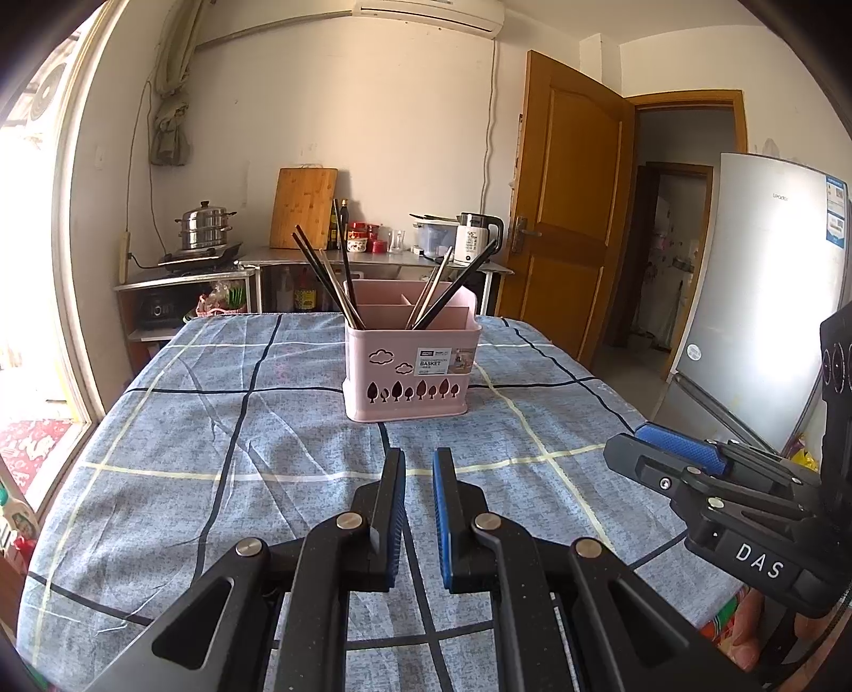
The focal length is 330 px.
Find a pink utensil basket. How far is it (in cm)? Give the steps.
Location: (403, 373)
Edges: (345, 349), (474, 356)
Apparent span = √((474 − 345)² + (356 − 349)²) = 129 px
Physical span ≈ 14.4 cm
Distance = focal length × physical span / apparent span = 330 × 14.4 / 129 = 36.8 cm
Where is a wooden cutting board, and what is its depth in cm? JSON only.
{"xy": [306, 190], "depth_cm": 139.1}
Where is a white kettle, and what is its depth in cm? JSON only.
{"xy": [474, 231], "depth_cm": 129.8}
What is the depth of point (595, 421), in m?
0.401
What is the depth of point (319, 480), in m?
0.275
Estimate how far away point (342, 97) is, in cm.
122.1
